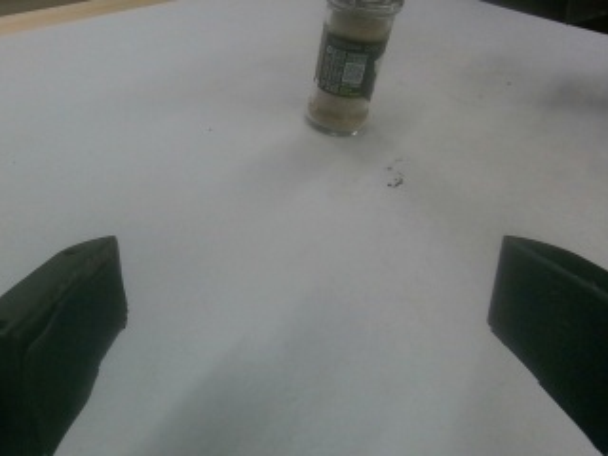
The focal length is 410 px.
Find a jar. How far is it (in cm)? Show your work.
Position in the image: (360, 19)
Endpoints: (318, 58), (378, 69)
Apparent size = sqrt((378 - 318)^2 + (69 - 58)^2) = 61 px
Actual size: about 3.4 cm
Distance = focal length * actual size / apparent size = 410 * 3.4 / 61 = 22.9 cm
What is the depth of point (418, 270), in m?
0.187
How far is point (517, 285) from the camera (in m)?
0.084
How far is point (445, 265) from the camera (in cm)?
19.1
